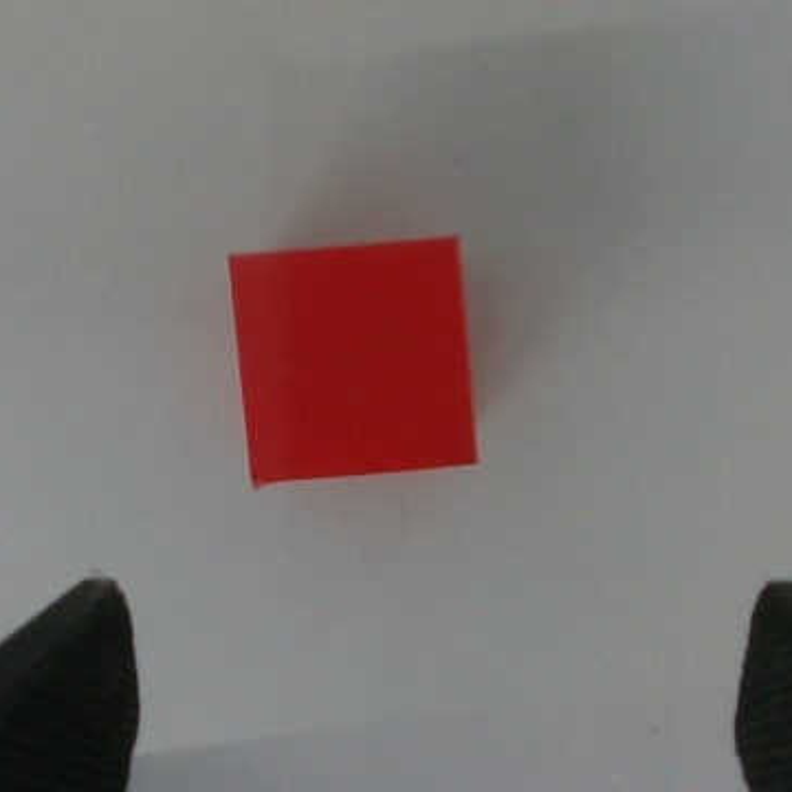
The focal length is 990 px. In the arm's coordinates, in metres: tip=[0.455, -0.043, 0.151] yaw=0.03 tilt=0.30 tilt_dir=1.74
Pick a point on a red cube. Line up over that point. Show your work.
Red cube: pixel (353, 359)
Where the gripper would land: (433, 479)
Error right in the picture ≈ -0.017 m
Error up in the picture ≈ 0.034 m
Picture right, in the arm's axes = (cos(yaw), sin(yaw)) = (cos(0.03), sin(0.03)) = (1.000, 0.030)
Picture up, in the arm's axes = (-sin(yaw), cos(yaw)) = (-0.030, 1.000)
Move = error right · picture right + error up · picture up = -0.017 · (1.000, 0.030) + 0.034 · (-0.030, 1.000) = (-0.018, 0.033) m
Goal = tip + move = (0.455, -0.043) + (-0.018, 0.033) = (0.437, -0.010) m
Distance to move = √((-0.018)² + 0.033²) = 0.038 m
Already lined up (within 0.02 m)? 0.038 ≥ 0.02, so no
